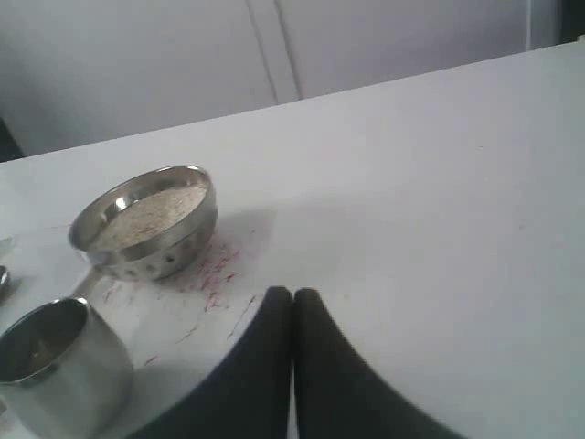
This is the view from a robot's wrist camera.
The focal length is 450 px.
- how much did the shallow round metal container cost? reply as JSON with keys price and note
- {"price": null, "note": "can't tell the cost from a photo"}
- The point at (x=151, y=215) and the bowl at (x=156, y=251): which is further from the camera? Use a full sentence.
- For the point at (x=151, y=215) versus the bowl at (x=156, y=251), the deeper object is the point at (x=151, y=215).
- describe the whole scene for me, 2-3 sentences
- A white tabletop has metal containers grouped on its left side, including a shallow round one with something beige inside and a deeper cup-like one nearer the camera. There are reddish stains on the surface near them, and the rest of the table is mostly empty. A dark pointed shape, probably part of the gripper, sticks up from the bottom edge.
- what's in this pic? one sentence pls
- A wrist-camera view of a mostly bare white table with metal containers on the left, some reddish marks near them, and a dark pointed shape at the bottom.
